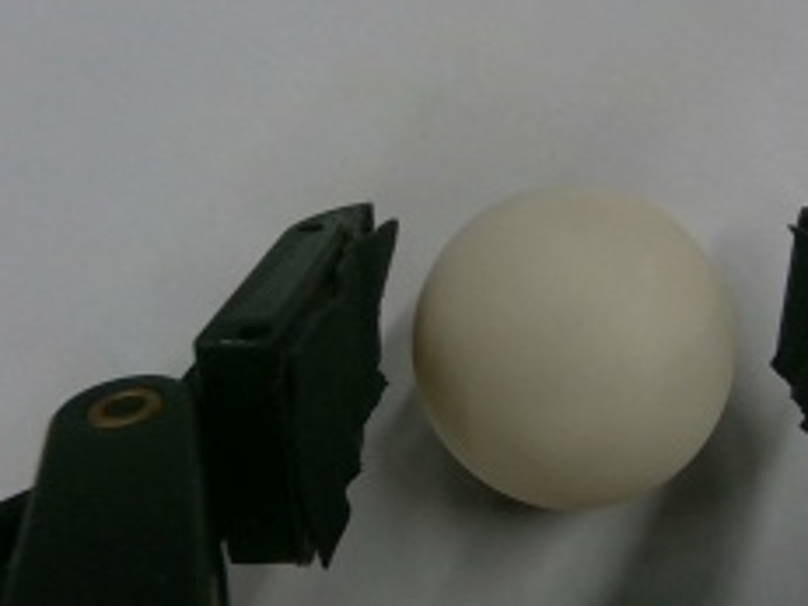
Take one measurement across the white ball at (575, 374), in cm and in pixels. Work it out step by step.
Physical size ≈ 3.6 cm
Endpoints: (575, 187), (575, 509)
Apparent size = 509 - 187 = 322 px
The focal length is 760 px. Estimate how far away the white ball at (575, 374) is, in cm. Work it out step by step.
Distance from the camera = focal length × physical size / apparent size = 760 × 3.6 / 322 = 8.5 cm
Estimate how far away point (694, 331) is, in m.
0.083
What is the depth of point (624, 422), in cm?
7.9
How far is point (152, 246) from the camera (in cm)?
12.5
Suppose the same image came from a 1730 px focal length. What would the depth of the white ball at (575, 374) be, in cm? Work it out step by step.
Distance from the camera = focal length × physical size / apparent size = 1730 × 3.6 / 322 = 19.3 cm
